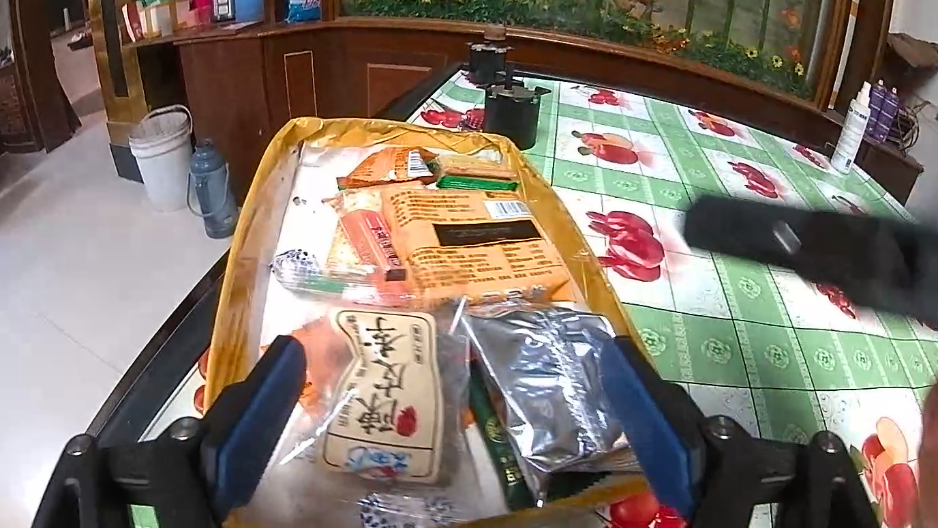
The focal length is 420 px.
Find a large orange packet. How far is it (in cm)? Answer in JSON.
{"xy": [476, 243], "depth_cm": 21.0}
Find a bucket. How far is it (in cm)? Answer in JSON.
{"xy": [161, 155], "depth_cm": 141.4}
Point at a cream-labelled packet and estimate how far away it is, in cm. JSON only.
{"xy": [382, 393], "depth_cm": 13.0}
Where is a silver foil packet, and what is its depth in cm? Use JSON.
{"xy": [545, 393], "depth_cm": 15.5}
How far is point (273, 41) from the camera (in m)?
1.23
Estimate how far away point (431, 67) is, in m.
1.32
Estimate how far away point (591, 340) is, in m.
0.17
